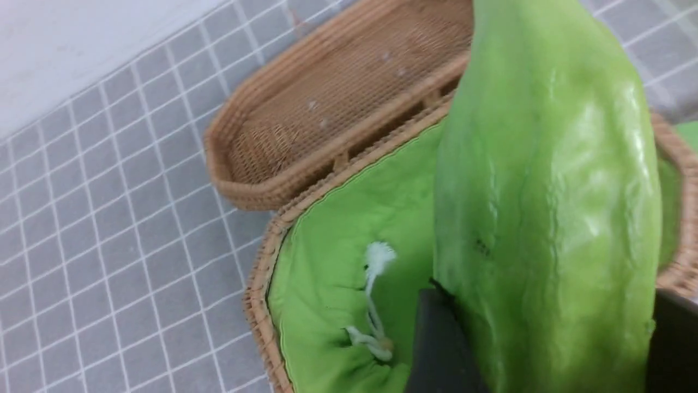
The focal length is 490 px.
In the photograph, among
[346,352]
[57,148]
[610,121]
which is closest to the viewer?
[610,121]

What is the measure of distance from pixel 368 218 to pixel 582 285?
29.3 centimetres

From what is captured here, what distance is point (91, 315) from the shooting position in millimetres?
517

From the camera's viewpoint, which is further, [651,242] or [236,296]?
[236,296]

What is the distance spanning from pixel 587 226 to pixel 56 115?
0.694 meters

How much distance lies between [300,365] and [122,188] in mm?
353

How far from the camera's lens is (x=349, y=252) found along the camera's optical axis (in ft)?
1.270

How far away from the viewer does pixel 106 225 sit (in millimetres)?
546

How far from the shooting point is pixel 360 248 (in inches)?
15.46

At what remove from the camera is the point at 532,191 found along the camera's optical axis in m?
0.085

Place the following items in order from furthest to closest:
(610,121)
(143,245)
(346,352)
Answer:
(143,245), (346,352), (610,121)

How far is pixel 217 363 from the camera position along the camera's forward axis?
1.477 feet

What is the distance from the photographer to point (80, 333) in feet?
1.689

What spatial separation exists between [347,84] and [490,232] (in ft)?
1.262

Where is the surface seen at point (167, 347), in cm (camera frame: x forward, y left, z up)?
(47.4, 17.7, -13.9)

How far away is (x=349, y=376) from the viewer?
0.326m

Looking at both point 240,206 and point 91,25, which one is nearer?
point 240,206

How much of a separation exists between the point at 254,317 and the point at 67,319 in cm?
32.4

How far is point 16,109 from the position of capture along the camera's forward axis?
60.7 cm

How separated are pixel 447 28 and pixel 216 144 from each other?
23.3cm

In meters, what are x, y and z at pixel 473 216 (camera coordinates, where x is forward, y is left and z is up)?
(0.095, -0.023, -0.003)

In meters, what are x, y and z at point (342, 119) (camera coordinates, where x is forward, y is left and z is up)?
(0.445, 0.008, 0.075)

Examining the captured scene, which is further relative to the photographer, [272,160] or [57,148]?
[57,148]
